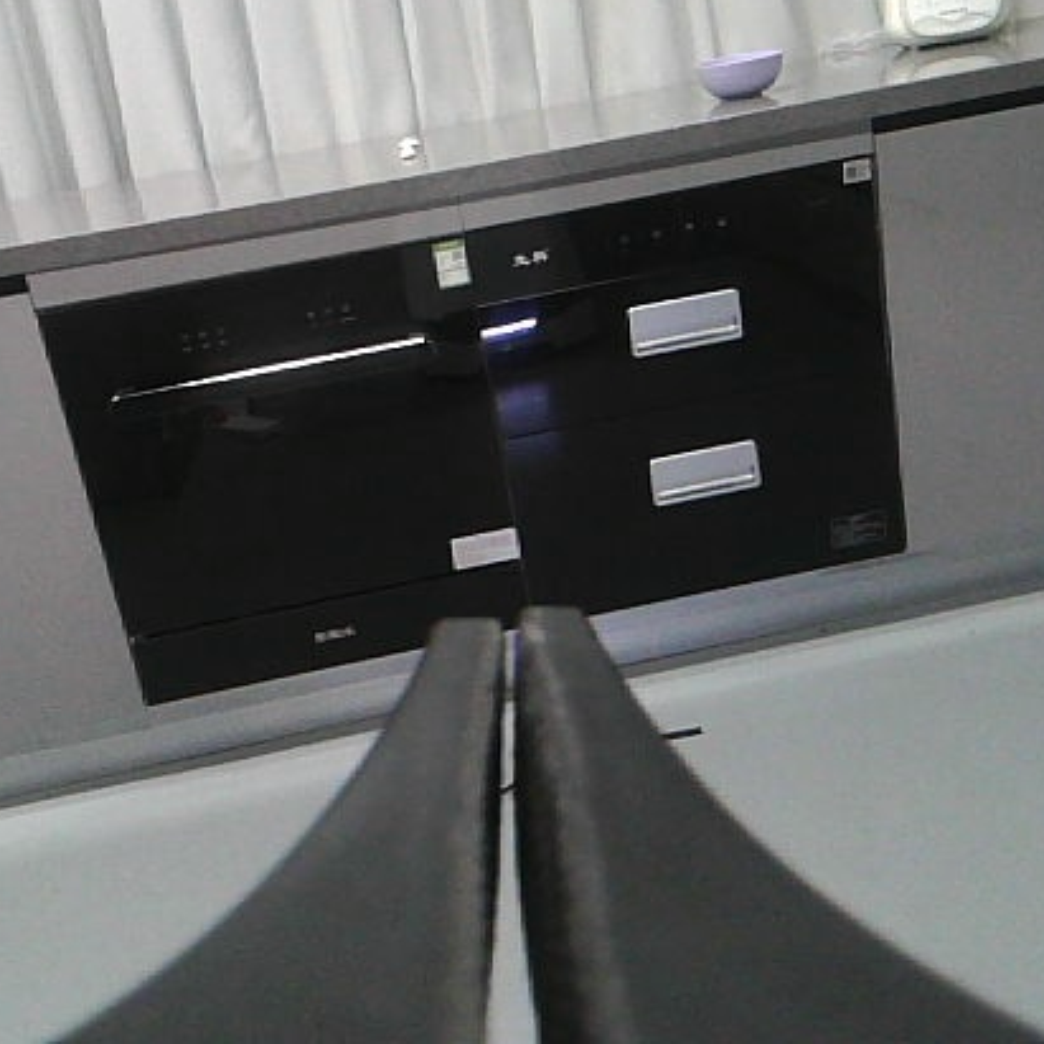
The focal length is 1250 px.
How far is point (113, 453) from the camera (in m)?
1.744
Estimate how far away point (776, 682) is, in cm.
184.5
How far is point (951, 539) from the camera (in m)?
1.934
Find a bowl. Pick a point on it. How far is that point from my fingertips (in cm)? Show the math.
Where the fingertips would meet: pixel (503, 694), depth ≈ 12.0 cm
Bowl: pixel (735, 77), depth ≈ 184.0 cm
Forward = object depth - fingertip depth = 184.0 - 12.0 = 172.0 cm
Right of the fingertips ≈ 34.3 cm
Down from the fingertips ≈ -47.5 cm
Total distance = sqrt(forward^2 + right^2 + down^2) = sqrt(172.0^2 + 34.3^2 + (-47.5)^2) = 181.7 cm
